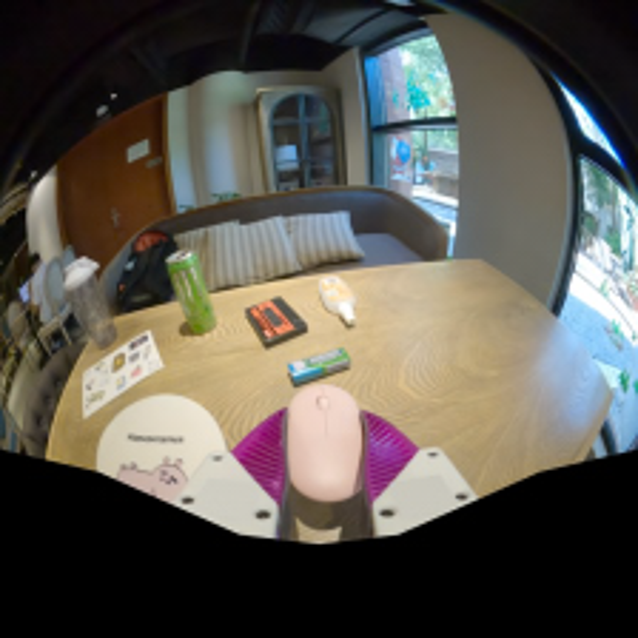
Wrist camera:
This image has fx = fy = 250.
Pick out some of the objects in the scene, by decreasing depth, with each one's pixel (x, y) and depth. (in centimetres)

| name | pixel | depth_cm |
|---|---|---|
| glass door cabinet | [300, 132] | 192.7 |
| gray sofa | [391, 229] | 133.8 |
| striped pillow | [197, 240] | 121.9 |
| striped pillow | [317, 240] | 115.2 |
| striped pillow | [260, 252] | 112.3 |
| black backpack | [143, 283] | 102.4 |
| white glue bottle | [334, 291] | 47.2 |
| black orange cassette tape | [274, 320] | 42.4 |
| green drink can | [189, 286] | 37.4 |
| toothpaste box | [337, 360] | 33.2 |
| round white mouse pad | [152, 445] | 23.5 |

